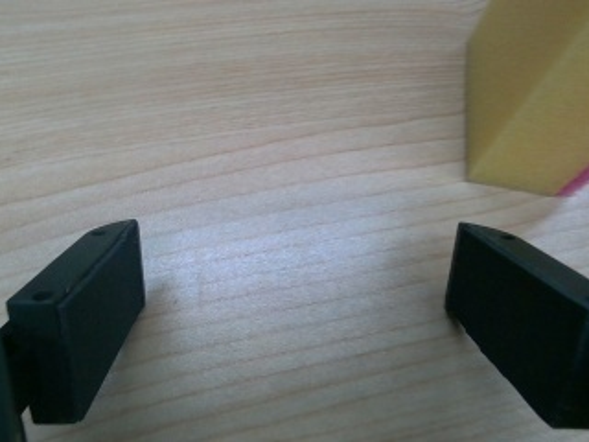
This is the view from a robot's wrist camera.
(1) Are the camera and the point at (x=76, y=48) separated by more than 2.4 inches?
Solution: Yes.
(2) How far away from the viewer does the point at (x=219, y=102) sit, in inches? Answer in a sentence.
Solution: From the viewpoint of this photo, the point at (x=219, y=102) is 5.4 inches away.
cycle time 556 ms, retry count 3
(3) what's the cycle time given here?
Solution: 556 ms
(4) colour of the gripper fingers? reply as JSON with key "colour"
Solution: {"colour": "black"}
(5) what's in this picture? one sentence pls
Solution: Two black gripper fingers are open over a light wood-grain surface, with part of a yellow block-like object at the upper right.
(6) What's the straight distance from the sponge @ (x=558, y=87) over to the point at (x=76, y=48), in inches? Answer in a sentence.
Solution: The actual distance between the sponge @ (x=558, y=87) and the point at (x=76, y=48) is close to 6.1 inches.
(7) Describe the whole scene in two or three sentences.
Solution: The view looks down at a pale wood-grain surface, with a black gripper finger on each side and nothing between them. A yellow block-shaped object with a bit of pink at its lower edge is cut off by the right side of the frame, near the top.
